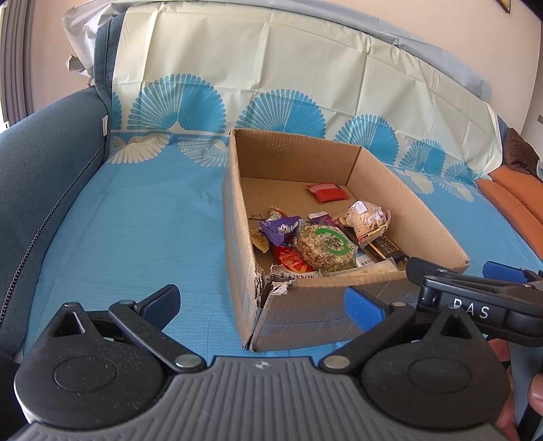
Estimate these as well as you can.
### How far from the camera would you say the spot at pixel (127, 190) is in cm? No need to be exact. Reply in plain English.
Seen from the camera, the spot at pixel (127, 190) lies at a depth of 44 cm.

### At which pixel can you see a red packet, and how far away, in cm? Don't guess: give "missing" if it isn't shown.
(326, 192), 49 cm

